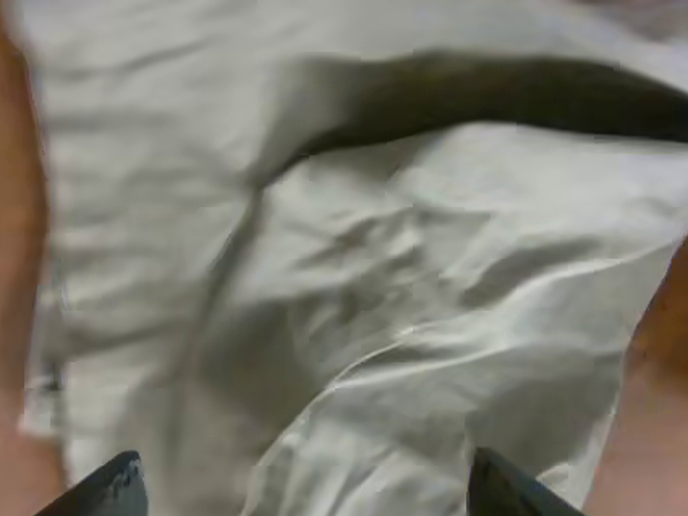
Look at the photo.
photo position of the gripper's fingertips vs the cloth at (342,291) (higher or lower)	Lower.
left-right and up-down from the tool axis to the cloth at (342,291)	Right: 1.5 cm; down: 3.1 cm.
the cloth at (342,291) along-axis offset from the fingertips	14.1 cm.
